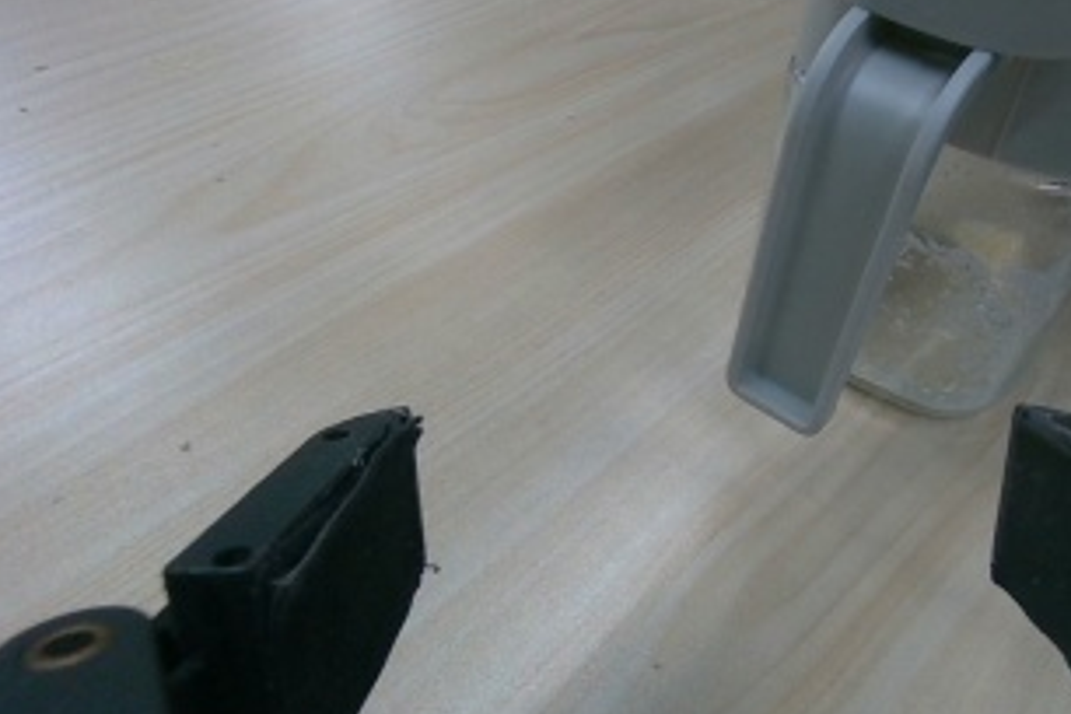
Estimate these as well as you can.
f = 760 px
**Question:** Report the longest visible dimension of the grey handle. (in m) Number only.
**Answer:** 0.068

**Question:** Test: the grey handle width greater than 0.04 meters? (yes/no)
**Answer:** no

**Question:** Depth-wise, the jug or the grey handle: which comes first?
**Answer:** grey handle

